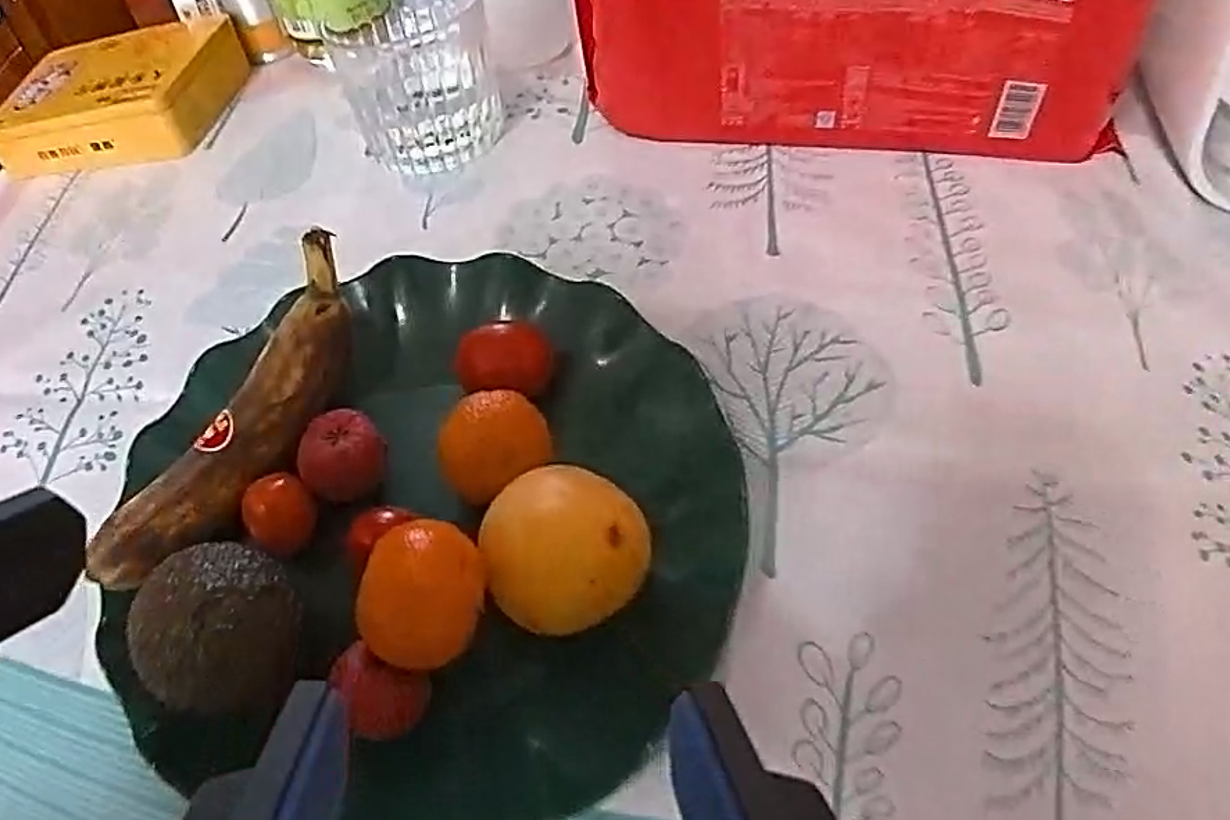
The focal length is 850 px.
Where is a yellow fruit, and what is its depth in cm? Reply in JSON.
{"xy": [564, 551], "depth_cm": 24.8}
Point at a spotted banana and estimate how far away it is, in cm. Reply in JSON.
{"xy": [242, 444], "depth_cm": 30.6}
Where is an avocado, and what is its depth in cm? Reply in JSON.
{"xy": [214, 631], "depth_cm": 24.3}
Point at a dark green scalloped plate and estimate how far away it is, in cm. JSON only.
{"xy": [686, 416], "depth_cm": 29.6}
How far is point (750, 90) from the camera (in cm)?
35.8
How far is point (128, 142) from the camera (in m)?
0.472
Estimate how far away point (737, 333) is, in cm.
33.6
